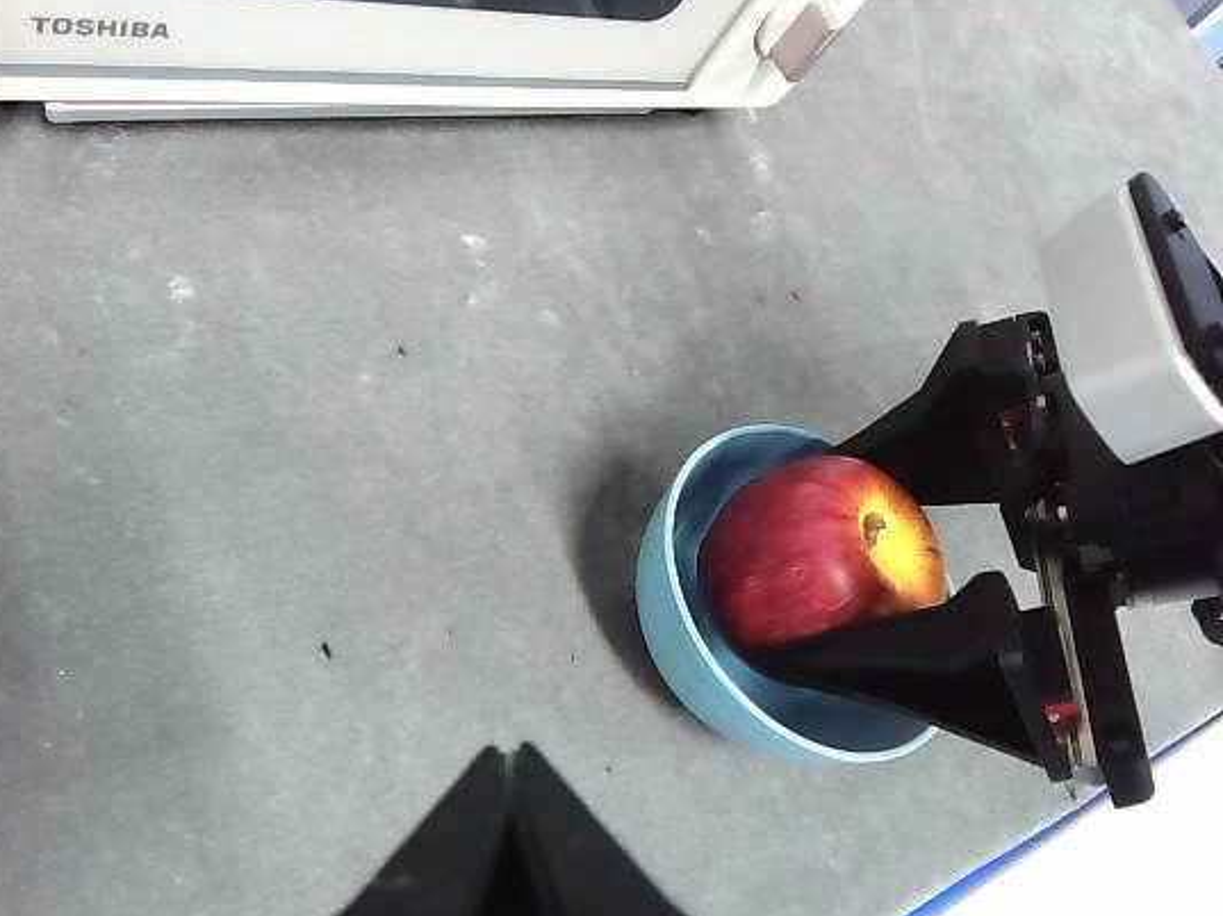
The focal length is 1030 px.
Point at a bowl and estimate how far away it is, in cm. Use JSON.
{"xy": [679, 636], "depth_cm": 33.6}
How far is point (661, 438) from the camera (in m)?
0.43
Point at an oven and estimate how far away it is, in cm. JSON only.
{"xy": [381, 35], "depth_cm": 37.2}
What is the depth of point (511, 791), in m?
0.11
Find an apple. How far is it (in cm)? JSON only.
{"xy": [814, 545], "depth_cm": 33.1}
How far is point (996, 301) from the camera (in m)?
0.58
